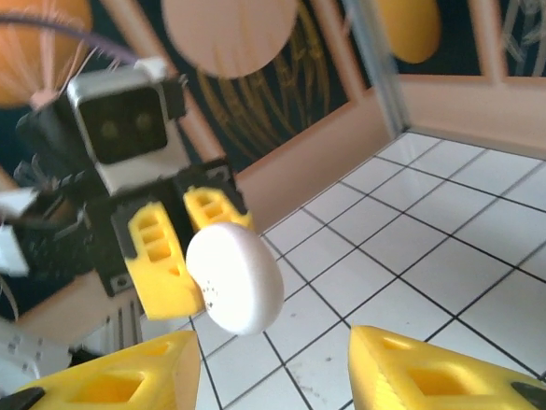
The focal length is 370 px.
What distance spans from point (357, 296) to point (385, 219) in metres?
0.164

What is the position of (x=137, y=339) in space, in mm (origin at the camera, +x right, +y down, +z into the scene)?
(-250, 248, 668)

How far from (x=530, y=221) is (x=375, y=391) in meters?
0.536

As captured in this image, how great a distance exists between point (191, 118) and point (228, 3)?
8.67 inches

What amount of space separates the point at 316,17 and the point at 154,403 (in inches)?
32.04

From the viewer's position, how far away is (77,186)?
26.0 cm

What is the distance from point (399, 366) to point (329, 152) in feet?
2.664

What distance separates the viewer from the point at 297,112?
801mm

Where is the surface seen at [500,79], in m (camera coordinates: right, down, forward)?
(0.375, -0.206, 0.614)

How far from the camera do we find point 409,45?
743 millimetres

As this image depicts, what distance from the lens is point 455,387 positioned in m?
0.069

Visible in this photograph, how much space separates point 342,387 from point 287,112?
1.809ft

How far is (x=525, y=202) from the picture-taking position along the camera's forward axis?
0.527 metres

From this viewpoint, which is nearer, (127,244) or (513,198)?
(127,244)

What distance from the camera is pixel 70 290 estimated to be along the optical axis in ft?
2.389

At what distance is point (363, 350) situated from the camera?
0.078 metres

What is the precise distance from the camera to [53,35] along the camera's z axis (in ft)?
1.923

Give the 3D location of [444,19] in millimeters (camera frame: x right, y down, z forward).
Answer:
(295, -319, 641)

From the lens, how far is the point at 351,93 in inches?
32.98

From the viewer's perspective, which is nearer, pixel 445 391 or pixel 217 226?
pixel 445 391

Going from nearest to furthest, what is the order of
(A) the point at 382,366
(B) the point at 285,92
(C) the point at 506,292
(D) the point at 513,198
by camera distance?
(A) the point at 382,366
(C) the point at 506,292
(D) the point at 513,198
(B) the point at 285,92

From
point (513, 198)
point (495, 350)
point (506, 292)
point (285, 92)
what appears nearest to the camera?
point (495, 350)

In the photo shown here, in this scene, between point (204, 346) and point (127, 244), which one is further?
point (204, 346)
